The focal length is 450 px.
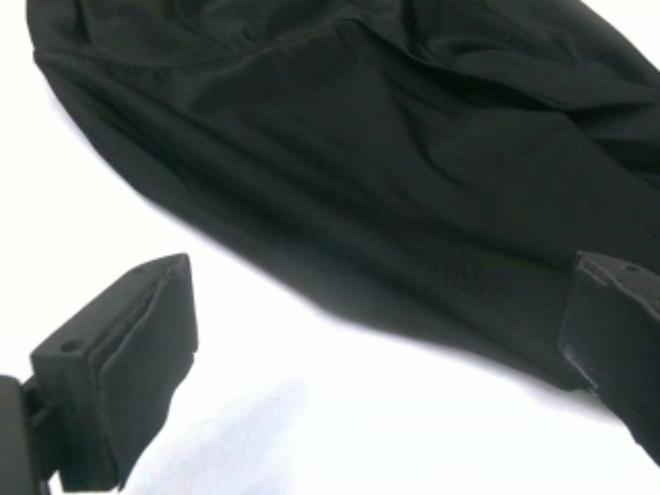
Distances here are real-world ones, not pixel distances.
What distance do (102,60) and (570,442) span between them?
0.26 meters

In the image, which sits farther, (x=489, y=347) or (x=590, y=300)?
(x=489, y=347)

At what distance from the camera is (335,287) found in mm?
169

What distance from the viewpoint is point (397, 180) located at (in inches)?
7.91

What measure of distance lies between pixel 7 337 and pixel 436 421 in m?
0.14

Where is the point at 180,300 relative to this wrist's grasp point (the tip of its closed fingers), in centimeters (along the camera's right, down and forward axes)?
(-4.0, 0.3, -2.5)

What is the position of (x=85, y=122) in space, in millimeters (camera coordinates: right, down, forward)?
(-107, -55, 196)

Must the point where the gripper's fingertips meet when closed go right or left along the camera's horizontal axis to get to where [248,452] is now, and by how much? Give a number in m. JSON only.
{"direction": "left", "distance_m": 0.035}

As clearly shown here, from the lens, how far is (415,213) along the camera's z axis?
19.3cm

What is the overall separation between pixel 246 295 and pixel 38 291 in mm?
70

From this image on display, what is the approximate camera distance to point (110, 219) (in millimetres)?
172

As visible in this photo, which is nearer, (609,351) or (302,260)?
(609,351)

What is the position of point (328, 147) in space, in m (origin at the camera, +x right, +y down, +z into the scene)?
(0.000, -0.046, 0.206)

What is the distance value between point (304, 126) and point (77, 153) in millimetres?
98

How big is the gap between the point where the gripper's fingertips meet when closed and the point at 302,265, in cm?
6.3

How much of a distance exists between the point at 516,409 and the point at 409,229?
0.08m

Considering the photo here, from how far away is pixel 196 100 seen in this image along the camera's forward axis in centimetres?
21.1

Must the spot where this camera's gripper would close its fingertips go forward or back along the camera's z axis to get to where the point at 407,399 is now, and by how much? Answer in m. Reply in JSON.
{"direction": "forward", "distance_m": 0.036}

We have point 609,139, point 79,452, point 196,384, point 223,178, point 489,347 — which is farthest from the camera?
point 609,139

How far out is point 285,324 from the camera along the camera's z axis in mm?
158

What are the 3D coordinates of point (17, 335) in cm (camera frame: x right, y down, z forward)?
(-10.0, 2.8, 14.3)

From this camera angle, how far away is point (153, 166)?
0.617ft

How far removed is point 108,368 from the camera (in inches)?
2.56

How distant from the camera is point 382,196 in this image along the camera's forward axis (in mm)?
195

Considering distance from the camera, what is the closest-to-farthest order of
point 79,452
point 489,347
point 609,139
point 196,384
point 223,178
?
point 79,452 → point 196,384 → point 489,347 → point 223,178 → point 609,139

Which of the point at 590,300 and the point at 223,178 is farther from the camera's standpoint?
the point at 223,178

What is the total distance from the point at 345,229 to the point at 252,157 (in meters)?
0.05
